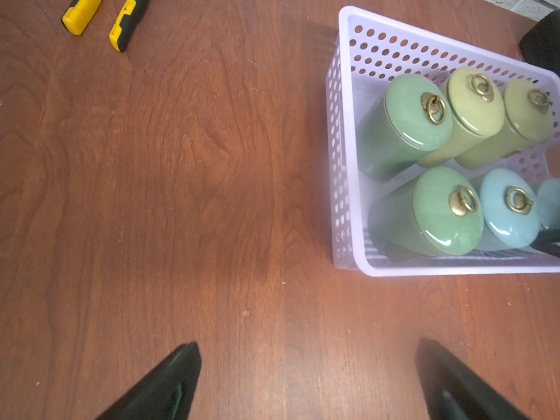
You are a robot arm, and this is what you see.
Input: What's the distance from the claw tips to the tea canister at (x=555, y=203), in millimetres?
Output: 311mm
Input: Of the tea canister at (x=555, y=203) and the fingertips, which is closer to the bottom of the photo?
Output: the fingertips
